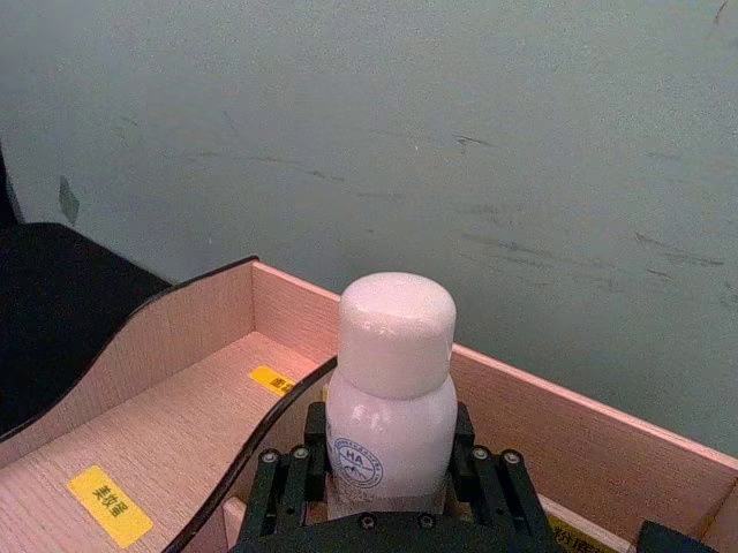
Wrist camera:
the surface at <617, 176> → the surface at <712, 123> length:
0.044 metres
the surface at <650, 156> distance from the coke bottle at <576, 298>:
Not in the image
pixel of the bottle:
<392, 393>
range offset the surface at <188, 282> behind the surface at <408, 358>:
0.153 metres
